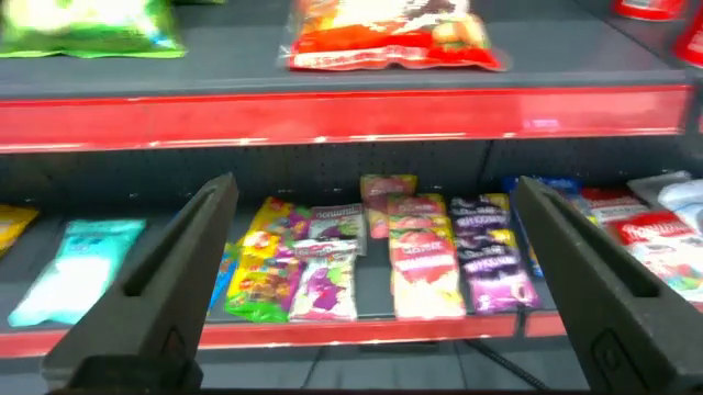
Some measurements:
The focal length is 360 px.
What is the depth value of the surface at (547,85) in inches? -> 11.6 in
Quick check: how far is the surface at (155,146) from the surface at (473,251) in inches? -> 21.8 in
How far does the surface at (449,27) lie from the point of view of this shot in inches? -> 11.7 in
Check whether the distance from the camera to the surface at (155,146) exceeds 20 in. (yes/no) -> no
Next, the distance between the surface at (449,27) and the surface at (604,76). (in inches) -> 5.2 in
camera to the surface at (473,251) distance pls
(in inches) -> 26.3 in
